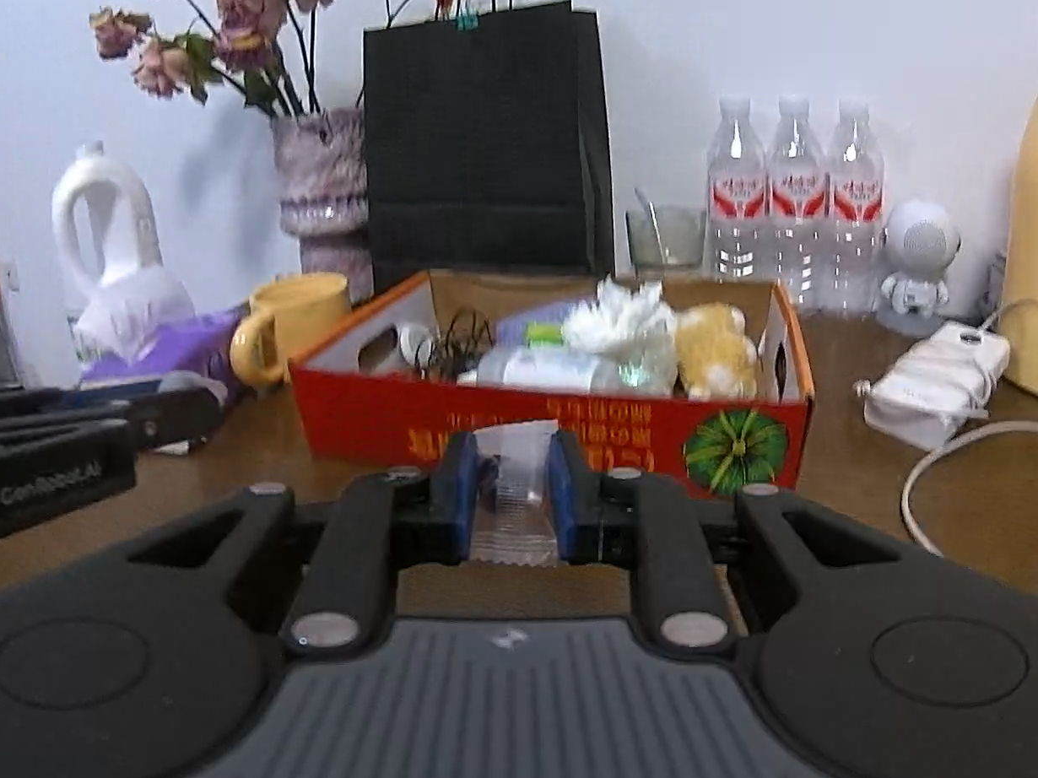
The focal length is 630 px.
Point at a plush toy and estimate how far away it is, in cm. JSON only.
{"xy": [715, 353], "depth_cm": 43.1}
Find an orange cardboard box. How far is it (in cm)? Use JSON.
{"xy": [364, 406], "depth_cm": 39.1}
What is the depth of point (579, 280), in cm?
56.2
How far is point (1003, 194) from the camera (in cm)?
53.2
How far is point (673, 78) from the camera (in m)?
0.639
